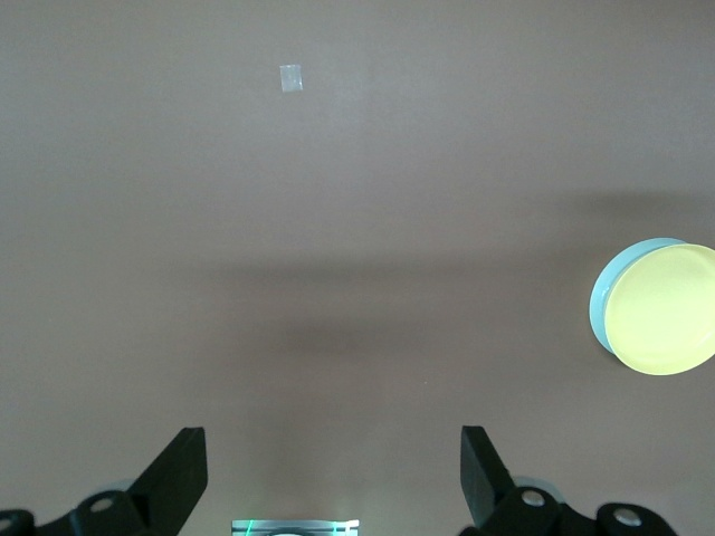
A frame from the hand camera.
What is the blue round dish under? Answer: A yellow-green round dish
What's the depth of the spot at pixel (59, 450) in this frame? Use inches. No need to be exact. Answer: Approx. 25 inches.
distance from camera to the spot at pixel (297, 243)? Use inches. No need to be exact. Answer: Approx. 22 inches.
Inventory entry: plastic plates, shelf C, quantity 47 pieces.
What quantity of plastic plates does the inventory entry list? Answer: The entry lists 47 pieces.
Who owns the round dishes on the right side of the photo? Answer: The photo can't show who owns them.
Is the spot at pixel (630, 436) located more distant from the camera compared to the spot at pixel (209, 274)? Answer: Yep.
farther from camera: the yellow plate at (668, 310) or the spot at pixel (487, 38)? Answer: The yellow plate at (668, 310).
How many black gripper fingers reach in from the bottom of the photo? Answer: Two black gripper fingers reach in from the bottom.
